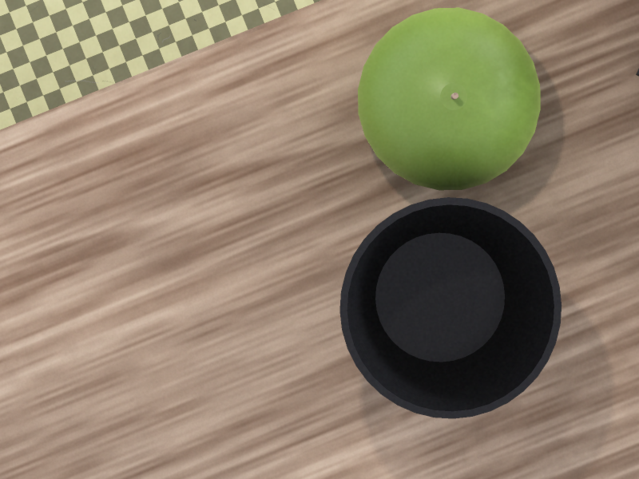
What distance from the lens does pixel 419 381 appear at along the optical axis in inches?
36.89

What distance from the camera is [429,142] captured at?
0.910 m

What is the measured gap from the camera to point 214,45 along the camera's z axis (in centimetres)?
97.6

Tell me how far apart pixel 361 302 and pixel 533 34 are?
145 millimetres

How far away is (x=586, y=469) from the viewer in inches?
38.60

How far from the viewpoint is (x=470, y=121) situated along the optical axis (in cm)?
90.6

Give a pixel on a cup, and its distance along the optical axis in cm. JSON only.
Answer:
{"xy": [450, 307], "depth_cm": 97.4}

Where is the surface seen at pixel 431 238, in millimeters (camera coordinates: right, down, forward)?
(49, -1, 973)

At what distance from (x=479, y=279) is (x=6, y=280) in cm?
20.8

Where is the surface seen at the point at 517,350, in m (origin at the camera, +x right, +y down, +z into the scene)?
(0.083, 0.046, 0.931)

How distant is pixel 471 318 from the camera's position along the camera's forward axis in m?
0.974

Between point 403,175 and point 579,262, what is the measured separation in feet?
0.322

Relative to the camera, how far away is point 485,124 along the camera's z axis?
90.8cm

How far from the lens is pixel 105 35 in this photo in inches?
64.57

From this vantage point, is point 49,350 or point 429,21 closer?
point 429,21

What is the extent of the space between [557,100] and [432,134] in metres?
0.091

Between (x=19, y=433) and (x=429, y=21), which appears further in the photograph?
(x=19, y=433)
